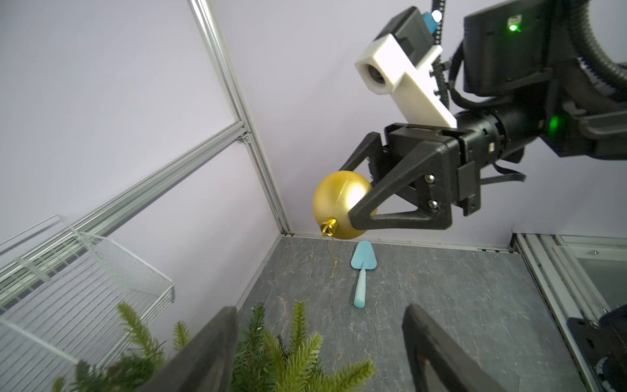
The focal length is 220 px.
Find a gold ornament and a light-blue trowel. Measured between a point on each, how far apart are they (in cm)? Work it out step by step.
Gold ornament: pixel (339, 204), depth: about 16.5 cm
Light-blue trowel: pixel (362, 268), depth: about 62.0 cm
Difference across the image: about 22.2 cm
Depth difference = 62.0 - 16.5 = 45.5 cm
Total distance = sqrt(difference across the image^2 + depth difference^2) = sqrt(22.2^2 + 45.5^2) = 50.6 cm
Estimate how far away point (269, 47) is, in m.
0.55
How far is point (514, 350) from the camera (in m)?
0.41
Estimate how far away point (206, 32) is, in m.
0.54
